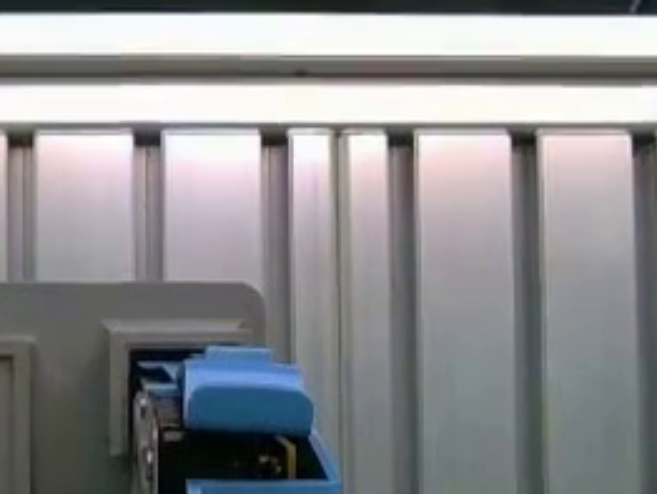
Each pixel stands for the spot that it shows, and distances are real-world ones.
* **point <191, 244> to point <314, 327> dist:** 5 cm
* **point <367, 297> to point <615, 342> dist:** 8 cm
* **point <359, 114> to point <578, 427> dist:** 12 cm
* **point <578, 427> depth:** 33 cm
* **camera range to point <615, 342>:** 33 cm
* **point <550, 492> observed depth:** 33 cm
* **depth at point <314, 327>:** 31 cm
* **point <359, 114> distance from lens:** 32 cm
